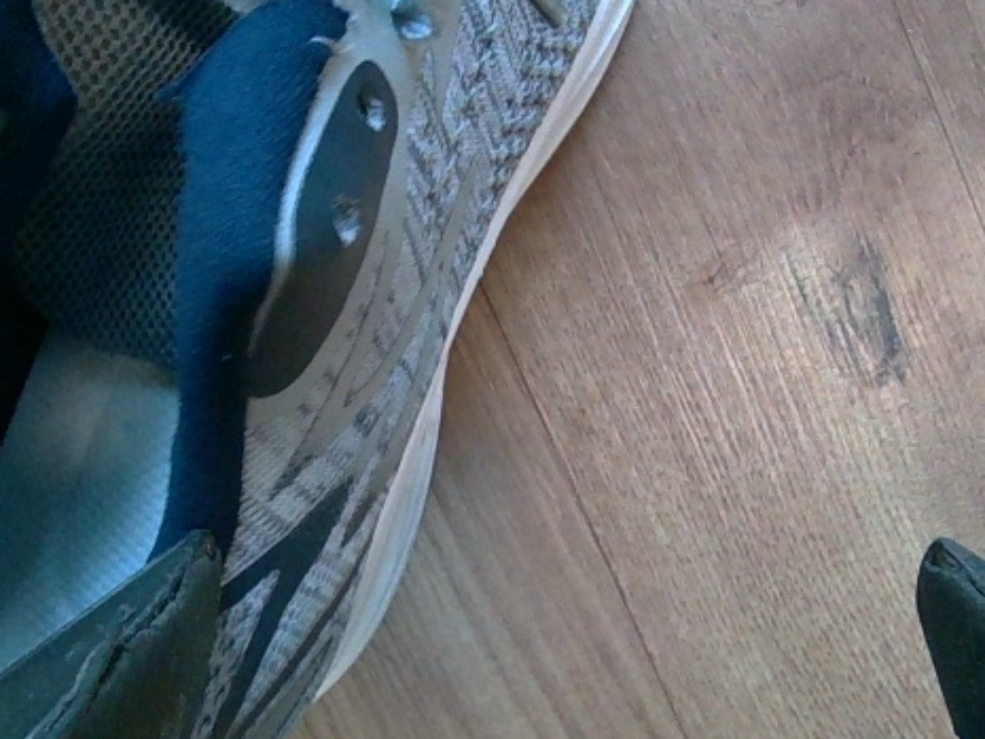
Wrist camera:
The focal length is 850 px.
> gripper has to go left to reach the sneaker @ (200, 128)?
yes
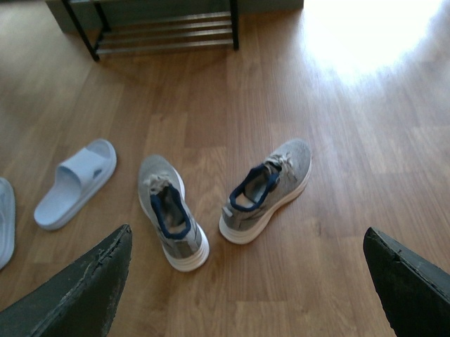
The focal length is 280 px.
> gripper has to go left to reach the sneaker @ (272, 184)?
no
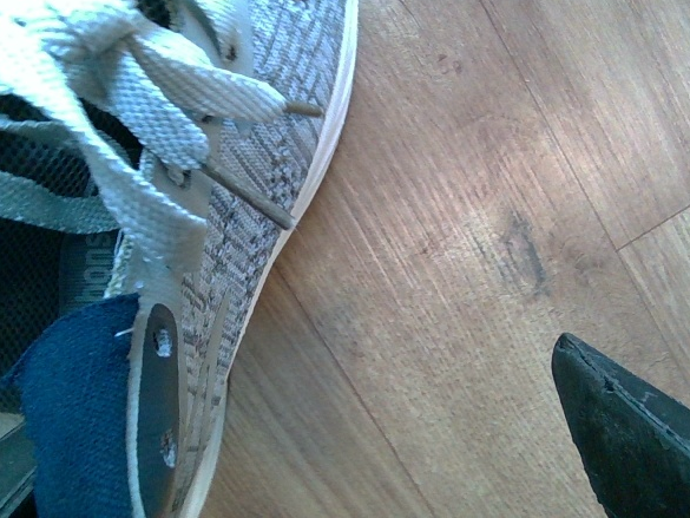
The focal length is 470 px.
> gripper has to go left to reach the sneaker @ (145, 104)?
yes
